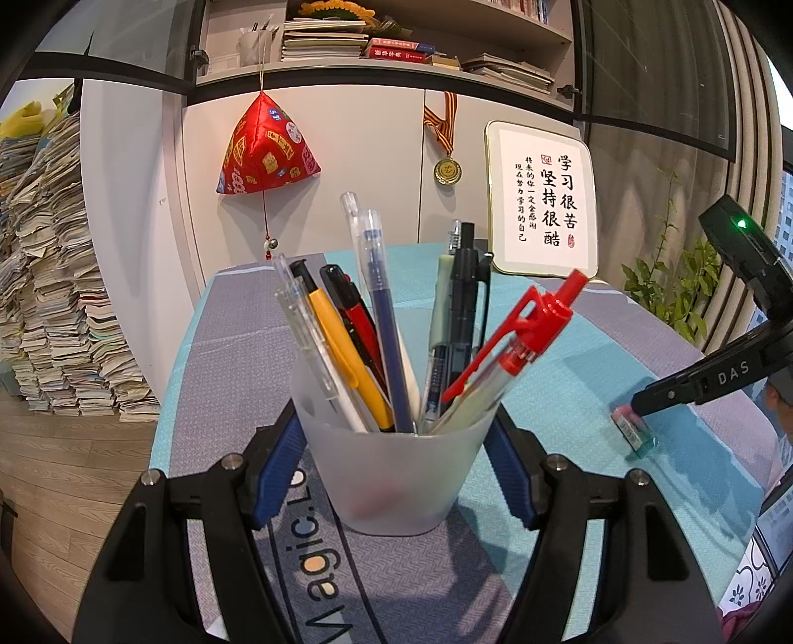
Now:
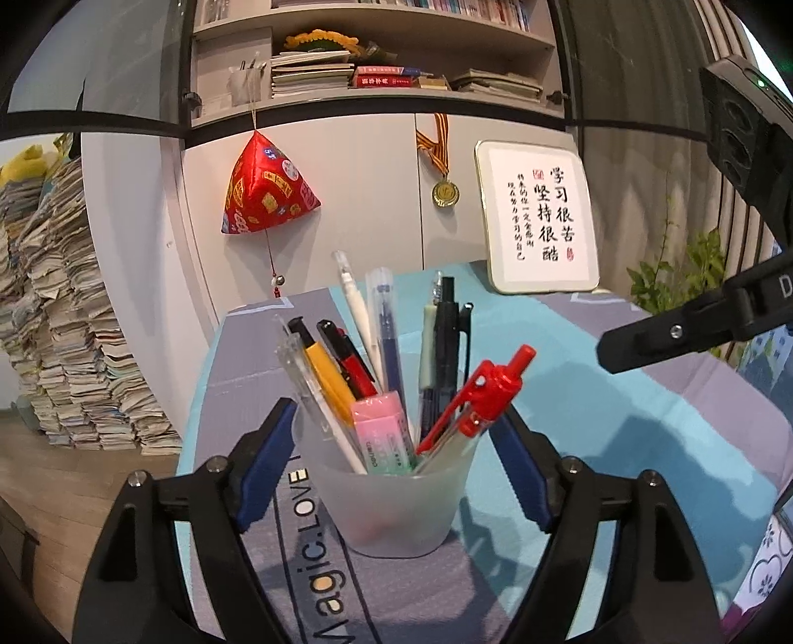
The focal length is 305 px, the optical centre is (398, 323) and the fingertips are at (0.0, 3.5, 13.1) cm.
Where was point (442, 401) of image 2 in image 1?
[456, 358]
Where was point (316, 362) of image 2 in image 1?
[319, 311]
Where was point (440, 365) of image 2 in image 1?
[456, 318]
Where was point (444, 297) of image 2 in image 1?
[463, 244]
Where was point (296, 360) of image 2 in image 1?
[298, 306]
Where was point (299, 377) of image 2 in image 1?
[301, 325]
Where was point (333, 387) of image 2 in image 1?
[335, 340]
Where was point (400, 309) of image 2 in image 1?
[394, 277]
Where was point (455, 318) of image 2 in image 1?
[475, 267]
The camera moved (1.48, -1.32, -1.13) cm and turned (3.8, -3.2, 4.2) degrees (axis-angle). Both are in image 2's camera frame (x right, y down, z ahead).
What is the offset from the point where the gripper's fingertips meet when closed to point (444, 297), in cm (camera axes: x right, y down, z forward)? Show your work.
Same point in image 1: (463, 244)
Lens distortion: small
With the camera's turn undone = (463, 244) rotated by (-3.8, 3.2, -4.2) degrees = (475, 259)
Parallax in y = 259 − 297 = -38 px
Pixels from centre = 259 − 323 = -64 px
Depth = (focal length × move down − pixels from centre × move ahead) ÷ parallax = (305 × (-1.32) − (-64) × (-1.13)) ÷ (-38) = (-402.6 − 72.32) ÷ (-38) = -474.92 ÷ (-38) = 12.5 cm
Right of the camera = (x − centre x) × depth ÷ focal length = (444 − 398) × 12.5 ÷ 305 = 1.9 cm
Down from the camera = (y − centre y) × depth ÷ focal length = (297 − 323) × 12.5 ÷ 305 = -1.1 cm
From the fingertips = (right, down, depth) − fingertips = (1.9, -1.1, 12.5) − (0.0, 3.5, 13.1) = (1.9, -4.6, -0.6) cm
Between the fingers? no
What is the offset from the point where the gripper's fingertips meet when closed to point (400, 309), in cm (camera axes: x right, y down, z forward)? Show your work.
Same point in image 1: (394, 277)
Lens distortion: too large to triangulate
Depth by eye ≈ 38.9 cm
Right of the camera = (x − centre x) × depth ÷ focal length = (400 − 398) × 38.9 ÷ 305 = 0.3 cm
Down from the camera = (y − centre y) × depth ÷ focal length = (309 − 323) × 38.9 ÷ 305 = -1.8 cm
From the fingertips = (right, down, depth) − fingertips = (0.3, -1.8, 38.9) − (0.0, 3.5, 13.1) = (0.3, -5.3, 25.8) cm
Between the fingers? no
